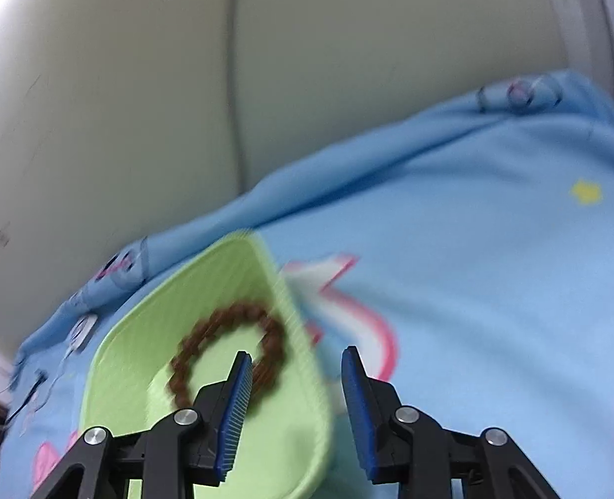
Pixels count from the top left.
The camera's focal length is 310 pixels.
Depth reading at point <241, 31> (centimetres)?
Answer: 19.4
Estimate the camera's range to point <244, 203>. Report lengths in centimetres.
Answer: 25.7
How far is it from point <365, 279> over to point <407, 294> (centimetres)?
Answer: 2.9
